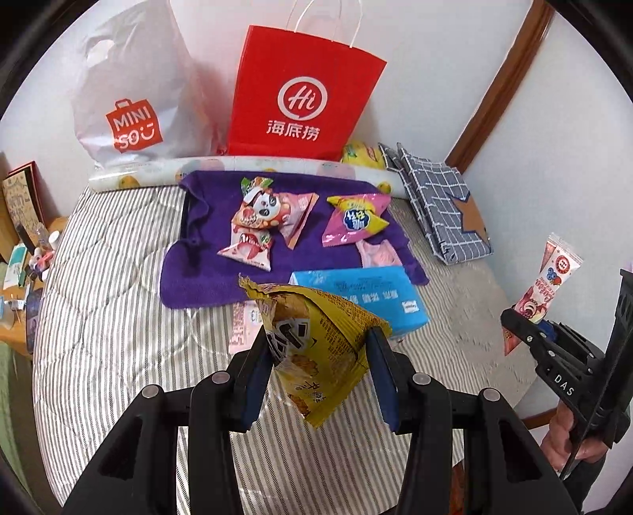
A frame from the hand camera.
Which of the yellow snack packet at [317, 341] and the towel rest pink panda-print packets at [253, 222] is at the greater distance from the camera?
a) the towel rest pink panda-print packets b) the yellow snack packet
a

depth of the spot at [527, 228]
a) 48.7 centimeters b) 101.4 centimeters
a

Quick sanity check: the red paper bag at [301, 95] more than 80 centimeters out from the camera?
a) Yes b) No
b

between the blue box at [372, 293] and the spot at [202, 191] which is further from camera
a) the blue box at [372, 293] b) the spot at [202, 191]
b

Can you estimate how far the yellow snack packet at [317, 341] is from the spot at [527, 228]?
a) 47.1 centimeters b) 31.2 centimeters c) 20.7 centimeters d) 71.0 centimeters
d

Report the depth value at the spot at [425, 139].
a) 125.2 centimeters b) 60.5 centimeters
b

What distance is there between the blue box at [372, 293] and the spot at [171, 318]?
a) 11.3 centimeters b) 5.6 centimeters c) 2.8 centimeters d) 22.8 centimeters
d

